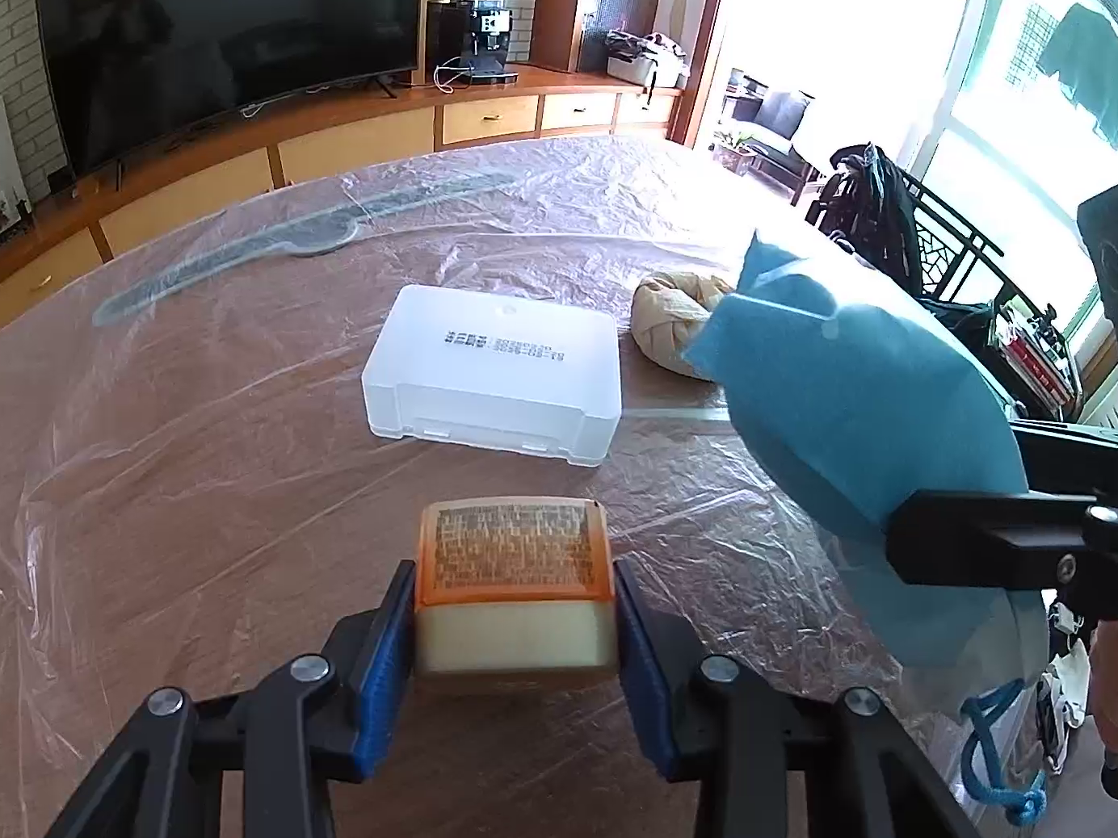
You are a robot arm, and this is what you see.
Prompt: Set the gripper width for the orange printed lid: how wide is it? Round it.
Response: ~0.02 m

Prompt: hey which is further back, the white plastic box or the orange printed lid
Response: The white plastic box

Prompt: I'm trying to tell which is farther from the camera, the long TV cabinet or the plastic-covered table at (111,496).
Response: The long TV cabinet

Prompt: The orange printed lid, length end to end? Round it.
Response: ~0.04 m

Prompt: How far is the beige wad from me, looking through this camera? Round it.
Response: ~0.17 m

